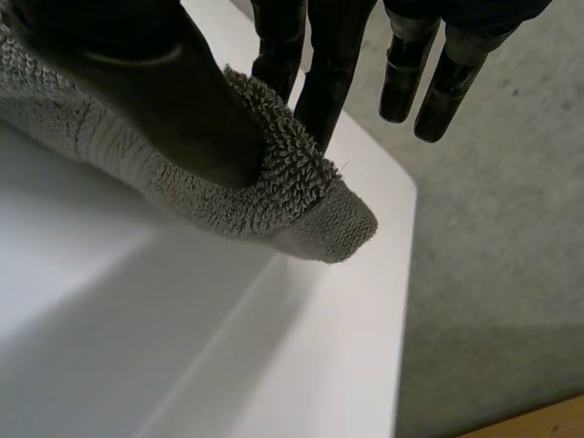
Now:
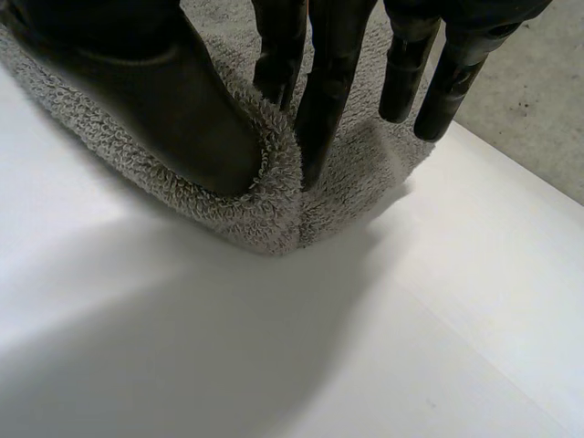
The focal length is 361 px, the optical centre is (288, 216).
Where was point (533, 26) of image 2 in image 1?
out of view
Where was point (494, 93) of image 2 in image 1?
out of view
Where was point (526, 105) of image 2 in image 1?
out of view
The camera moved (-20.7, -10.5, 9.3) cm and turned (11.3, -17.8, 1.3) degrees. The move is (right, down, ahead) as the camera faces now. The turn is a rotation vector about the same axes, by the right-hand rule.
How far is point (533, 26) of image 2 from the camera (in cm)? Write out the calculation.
In image 1: out of view, so can't triangulate
Estimated depth ≈ 54.1 cm
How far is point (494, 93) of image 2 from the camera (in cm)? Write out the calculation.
In image 1: out of view, so can't triangulate
Estimated depth ≈ 59.2 cm
